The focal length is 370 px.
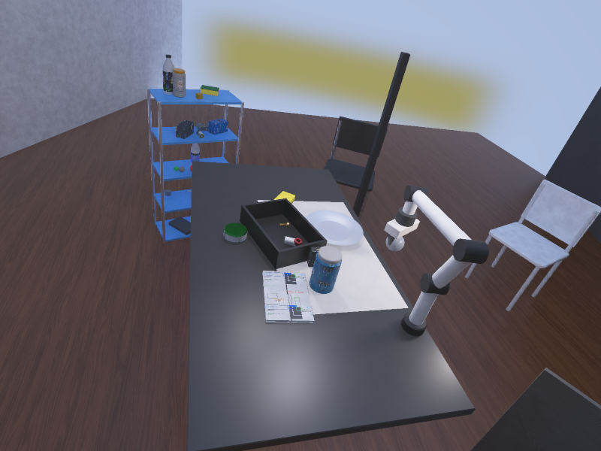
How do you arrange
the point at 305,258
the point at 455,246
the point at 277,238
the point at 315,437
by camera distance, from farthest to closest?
1. the point at 277,238
2. the point at 305,258
3. the point at 455,246
4. the point at 315,437

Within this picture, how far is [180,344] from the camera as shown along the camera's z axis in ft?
6.624

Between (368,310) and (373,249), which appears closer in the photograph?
(368,310)

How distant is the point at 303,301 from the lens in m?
1.136

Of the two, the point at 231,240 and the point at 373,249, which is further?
the point at 373,249

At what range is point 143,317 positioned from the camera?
2.121 meters

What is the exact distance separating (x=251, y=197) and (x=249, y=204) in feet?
0.658

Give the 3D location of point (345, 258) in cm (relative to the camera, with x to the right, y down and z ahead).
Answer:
(17.0, 12.2, 137.2)

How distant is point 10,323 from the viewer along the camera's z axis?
194.0 centimetres

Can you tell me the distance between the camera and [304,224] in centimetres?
140.4

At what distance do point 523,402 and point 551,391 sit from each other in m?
0.106

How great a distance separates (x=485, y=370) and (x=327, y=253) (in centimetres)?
172.4

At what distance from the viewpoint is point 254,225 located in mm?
1336

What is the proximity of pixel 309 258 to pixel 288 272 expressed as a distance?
0.317 ft

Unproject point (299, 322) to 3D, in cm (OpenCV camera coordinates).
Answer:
(-0.3, 28.5, 107.7)

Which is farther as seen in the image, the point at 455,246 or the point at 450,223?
the point at 450,223

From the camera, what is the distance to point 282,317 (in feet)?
3.508

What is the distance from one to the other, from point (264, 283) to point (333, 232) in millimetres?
432

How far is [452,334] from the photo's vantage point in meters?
2.453

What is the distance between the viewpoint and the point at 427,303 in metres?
1.053

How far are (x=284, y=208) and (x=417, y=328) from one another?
0.700 metres

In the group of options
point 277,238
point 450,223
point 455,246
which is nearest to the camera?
point 455,246

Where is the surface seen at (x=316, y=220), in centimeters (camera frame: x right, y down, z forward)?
(6.7, -2.0, 153.3)
